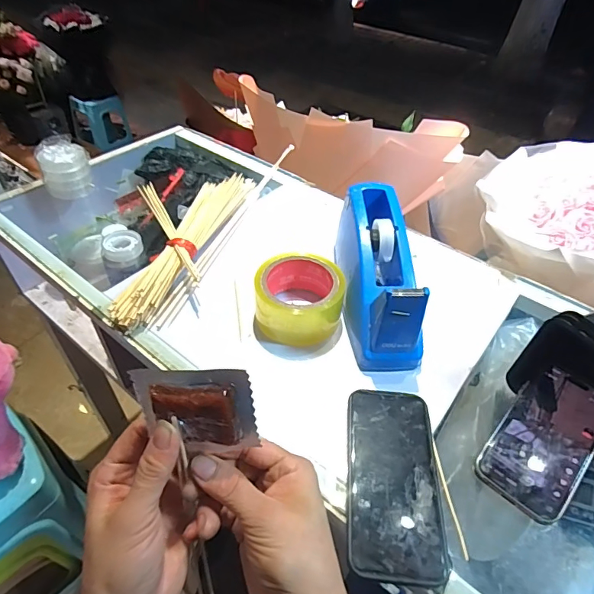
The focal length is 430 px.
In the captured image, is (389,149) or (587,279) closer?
(587,279)

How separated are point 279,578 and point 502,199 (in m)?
0.765

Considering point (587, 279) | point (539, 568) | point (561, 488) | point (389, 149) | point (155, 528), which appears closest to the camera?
point (155, 528)

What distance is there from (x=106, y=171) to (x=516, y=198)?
0.756m

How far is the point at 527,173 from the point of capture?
34.44 inches

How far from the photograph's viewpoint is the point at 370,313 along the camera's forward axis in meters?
0.447

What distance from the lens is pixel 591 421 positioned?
39.1 centimetres

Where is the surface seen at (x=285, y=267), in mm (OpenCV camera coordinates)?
(-13, -35, 510)

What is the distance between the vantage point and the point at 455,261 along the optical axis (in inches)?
22.97

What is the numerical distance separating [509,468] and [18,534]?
2.403 feet

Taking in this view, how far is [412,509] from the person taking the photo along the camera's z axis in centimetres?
34.5

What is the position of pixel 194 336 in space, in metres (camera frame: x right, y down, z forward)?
(-0.120, 0.046, 0.500)

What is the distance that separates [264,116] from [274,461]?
0.826 metres

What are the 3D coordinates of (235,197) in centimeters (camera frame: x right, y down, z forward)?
(-9.3, -15.1, 64.5)

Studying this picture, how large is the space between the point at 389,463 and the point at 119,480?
22.3 centimetres

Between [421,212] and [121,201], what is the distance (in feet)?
2.637

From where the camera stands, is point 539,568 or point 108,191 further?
point 108,191

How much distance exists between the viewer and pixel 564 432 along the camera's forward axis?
0.387 metres

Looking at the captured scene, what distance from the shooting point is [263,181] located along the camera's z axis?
71.7 centimetres

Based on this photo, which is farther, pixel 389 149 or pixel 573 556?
pixel 389 149

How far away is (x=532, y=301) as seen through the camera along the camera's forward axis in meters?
0.547

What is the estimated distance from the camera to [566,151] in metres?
0.906

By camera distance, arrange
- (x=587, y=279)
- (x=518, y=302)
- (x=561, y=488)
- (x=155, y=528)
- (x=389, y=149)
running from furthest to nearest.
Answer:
(x=389, y=149) > (x=587, y=279) > (x=518, y=302) > (x=561, y=488) > (x=155, y=528)
